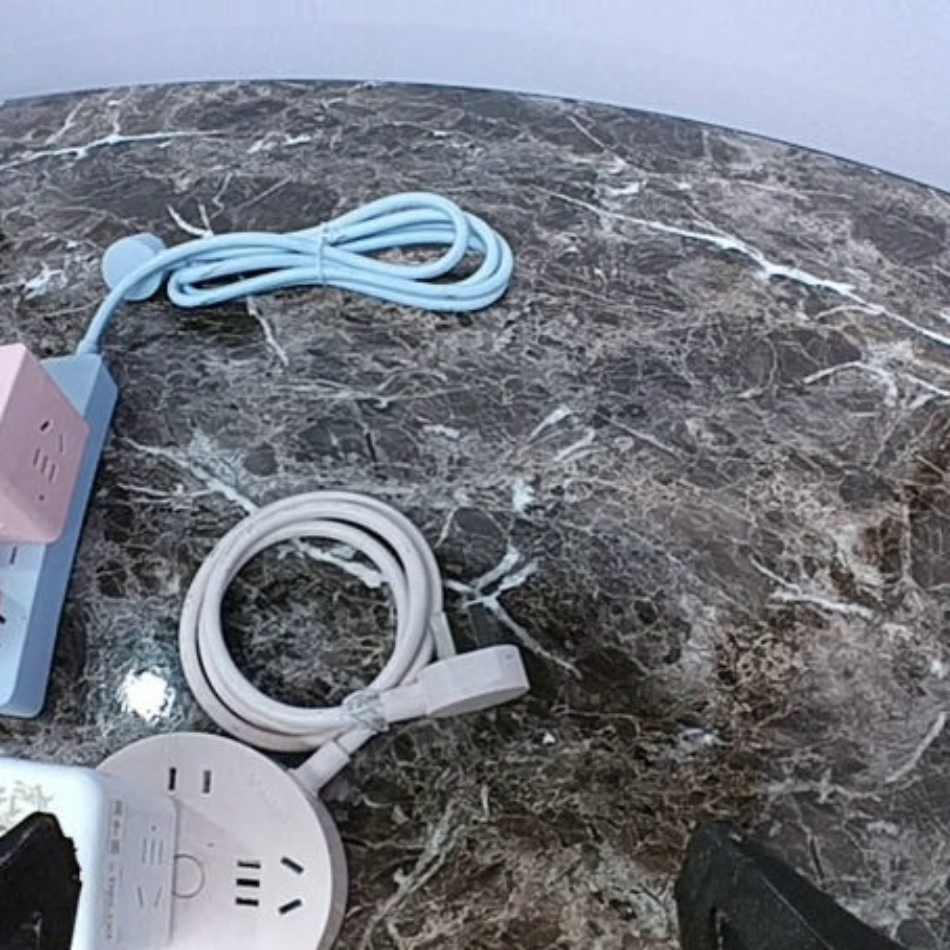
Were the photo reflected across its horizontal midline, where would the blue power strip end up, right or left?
left
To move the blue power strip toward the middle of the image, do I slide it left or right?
right
